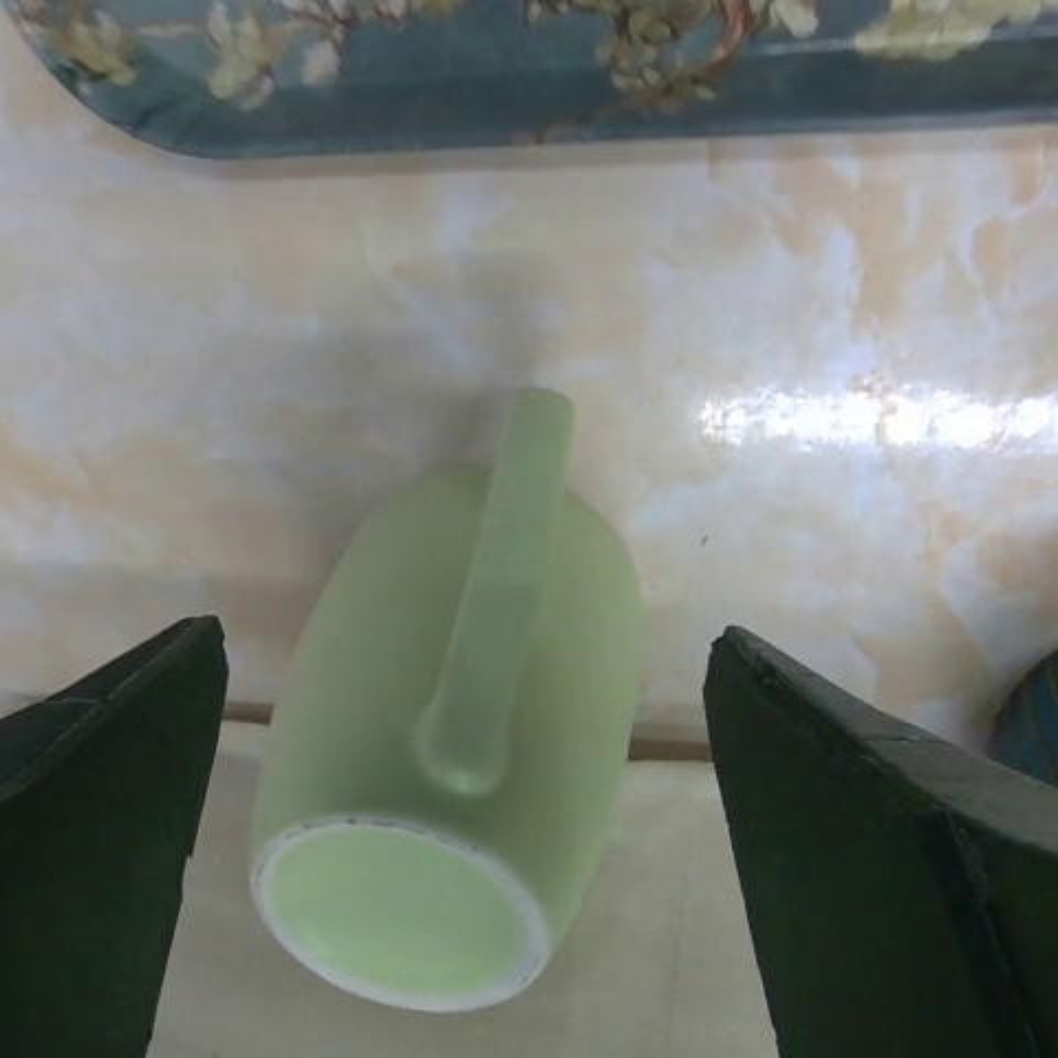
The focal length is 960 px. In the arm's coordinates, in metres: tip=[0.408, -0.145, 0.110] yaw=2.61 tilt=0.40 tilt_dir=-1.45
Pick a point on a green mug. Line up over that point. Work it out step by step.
Green mug: pixel (457, 699)
Going straight down, the gripper lands at: (494, 559)
Gap right in the picture: about -0.002 m
Gap up in the picture: about -0.017 m
Picture right, in the arm's axes = (cos(yaw), sin(yaw)) = (cos(2.61), sin(2.61)) = (-0.862, 0.507)
Picture up, in the arm's axes = (-sin(yaw), cos(yaw)) = (-0.507, -0.862)
Move = gap right * picture right + gap up * picture up = -0.002 * (-0.862, 0.507) + (-0.017) * (-0.507, -0.862) = (0.010, 0.014) m
Goal = tip + move = (0.408, -0.145) + (0.010, 0.014) = (0.418, -0.131) m
Length of the move = sqrt(0.010^2 + 0.014^2) = 0.017 m
Lined up already (within 0.02 m)? 0.017 < 0.02, so yes
